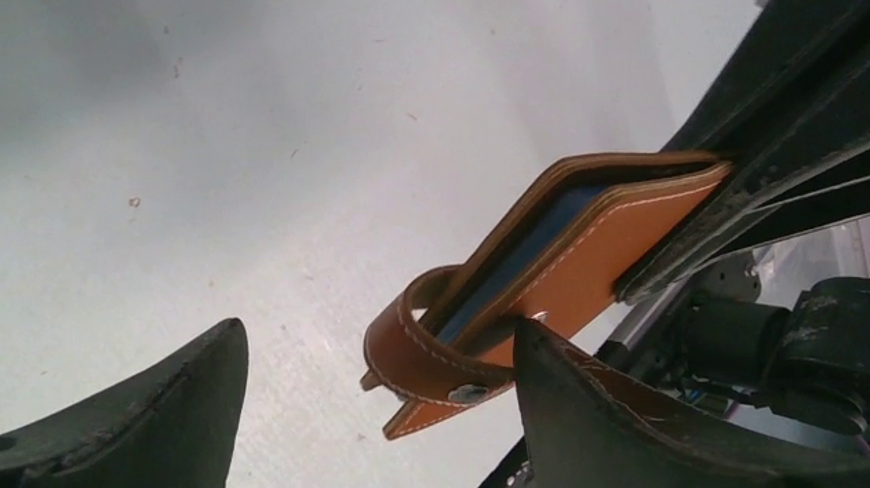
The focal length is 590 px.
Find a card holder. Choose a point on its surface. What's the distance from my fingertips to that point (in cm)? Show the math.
Where the fingertips would meet: pixel (378, 330), depth ≈ 14.9 cm
Card holder: pixel (603, 203), depth ≈ 11.2 cm
Ahead = object depth - fingertip depth = 11.2 - 14.9 = -3.7 cm
Right of the fingertips ≈ 4.3 cm
Down from the fingertips ≈ -2.8 cm
Distance = √(ahead² + right² + down²) = √((-3.7)² + 4.3² + (-2.8)²) = 6.3 cm
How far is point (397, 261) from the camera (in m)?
0.313
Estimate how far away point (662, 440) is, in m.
0.074
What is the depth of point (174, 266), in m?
0.251
